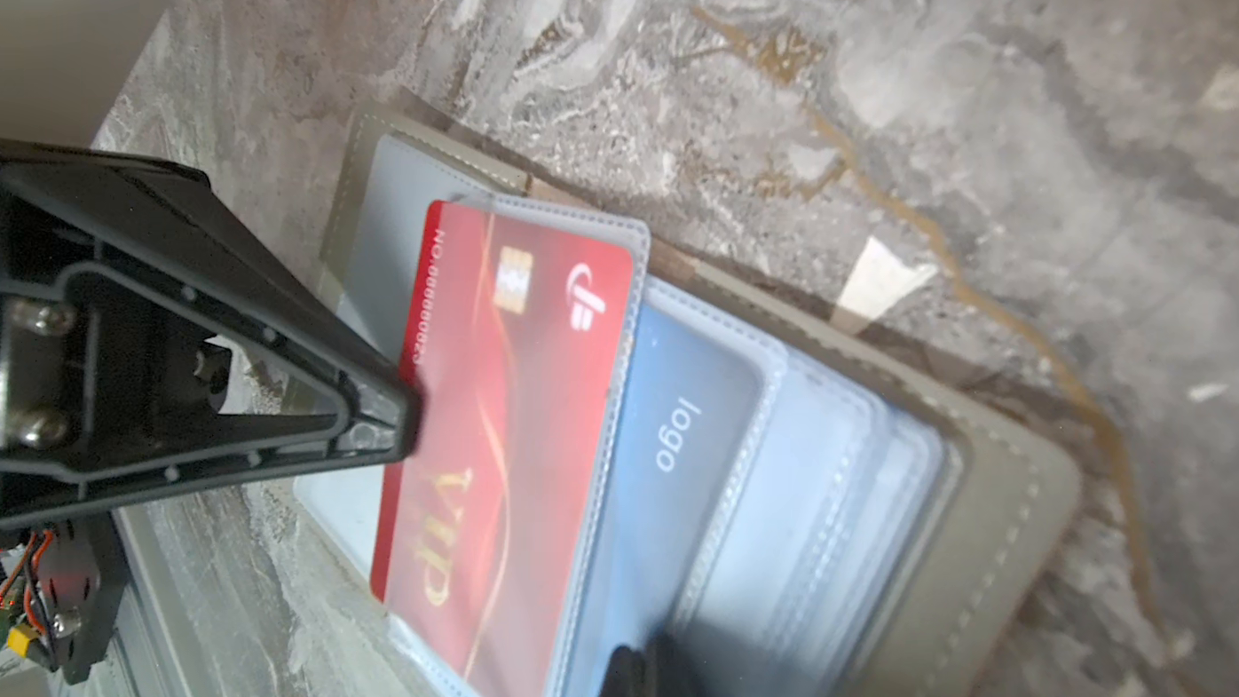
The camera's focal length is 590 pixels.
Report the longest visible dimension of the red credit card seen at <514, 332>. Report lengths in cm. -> 8.8 centimeters
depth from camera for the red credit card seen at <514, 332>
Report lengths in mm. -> 115 millimeters
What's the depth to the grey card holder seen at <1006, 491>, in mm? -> 74 millimeters
